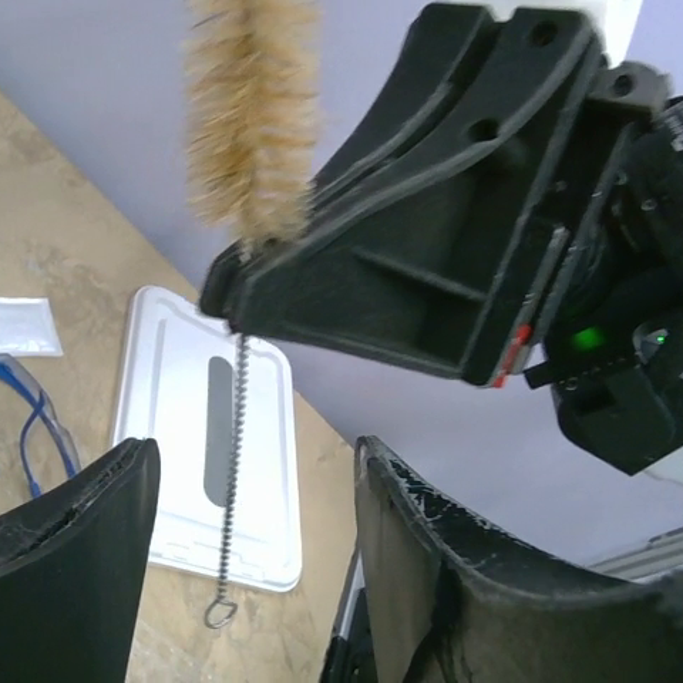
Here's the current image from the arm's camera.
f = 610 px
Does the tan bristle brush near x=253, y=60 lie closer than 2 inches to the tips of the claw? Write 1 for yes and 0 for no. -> 0
